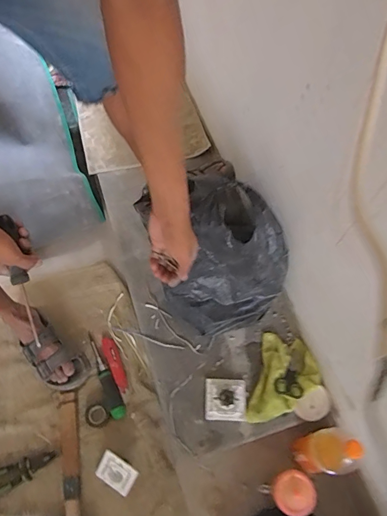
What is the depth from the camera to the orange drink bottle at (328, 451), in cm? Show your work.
Edge pixels: (293, 452), (364, 452)
True size parallel to the image plane ≈ 14.6 cm
Size in the image = 364 − 293 = 71 px
Focal length ≈ 390 px
Depth = focal length × true size / size in the image = 390 × 14.6 / 71 = 80.2 cm
